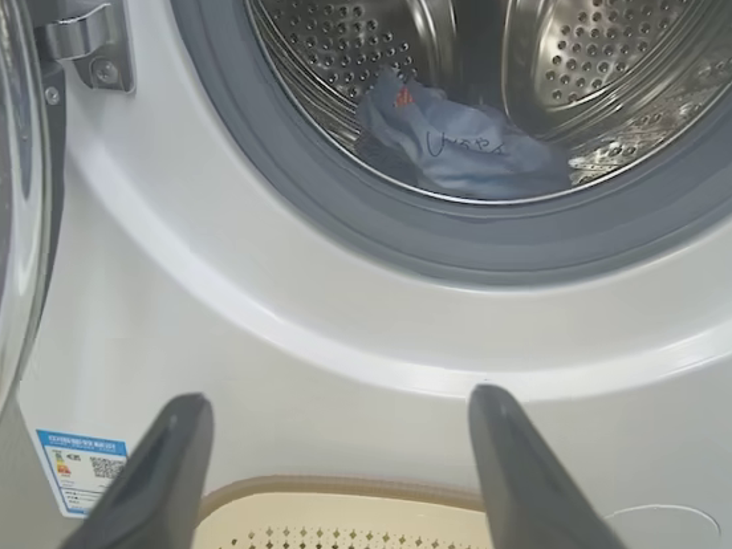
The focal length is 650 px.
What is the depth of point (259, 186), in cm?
34.0
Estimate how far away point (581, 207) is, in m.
0.373
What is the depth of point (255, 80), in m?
0.308
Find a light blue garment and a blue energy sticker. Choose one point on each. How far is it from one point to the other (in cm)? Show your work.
Light blue garment: pixel (480, 162), depth ≈ 43.4 cm
Blue energy sticker: pixel (85, 460), depth ≈ 47.2 cm
Gap across the image ≈ 35.1 cm
Depth gap = 47.2 − 43.4 = 3.8 cm
Distance = √(gap across the image² + depth gap²) = √(35.1² + 3.8²) = 35.3 cm
